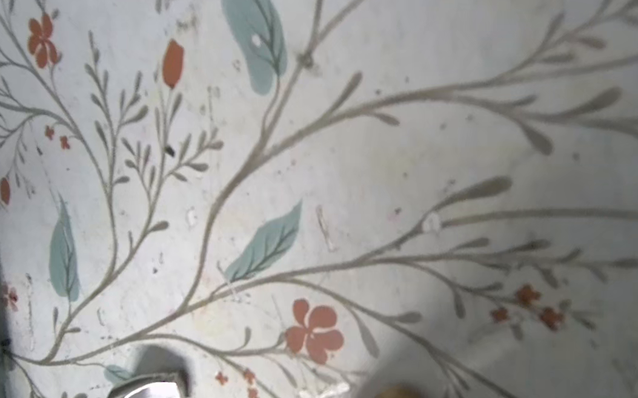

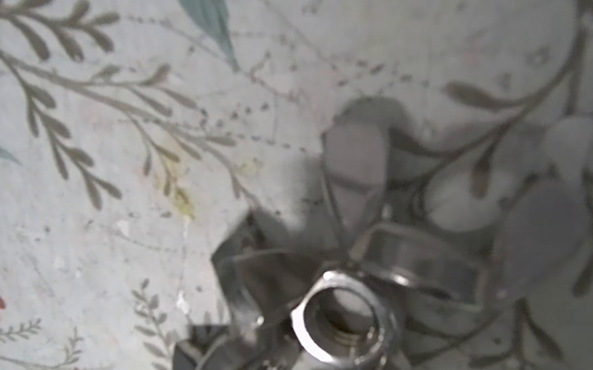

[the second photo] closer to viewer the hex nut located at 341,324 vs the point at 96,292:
The hex nut located at 341,324
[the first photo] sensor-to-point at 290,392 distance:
10.2 centimetres
